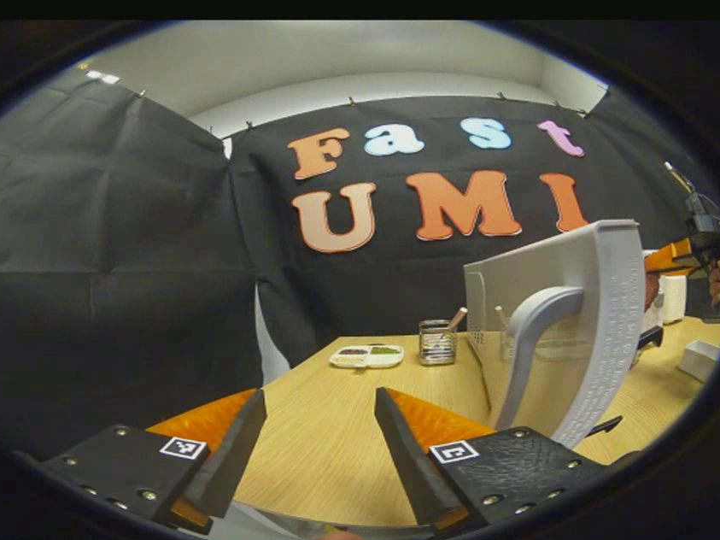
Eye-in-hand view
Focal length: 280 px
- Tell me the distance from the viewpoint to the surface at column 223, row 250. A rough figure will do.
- 0.98 m
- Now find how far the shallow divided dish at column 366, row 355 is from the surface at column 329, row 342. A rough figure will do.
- 0.49 m
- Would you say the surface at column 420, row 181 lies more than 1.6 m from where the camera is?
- no
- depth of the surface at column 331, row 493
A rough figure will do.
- 0.16 m
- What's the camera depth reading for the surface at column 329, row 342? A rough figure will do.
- 1.08 m
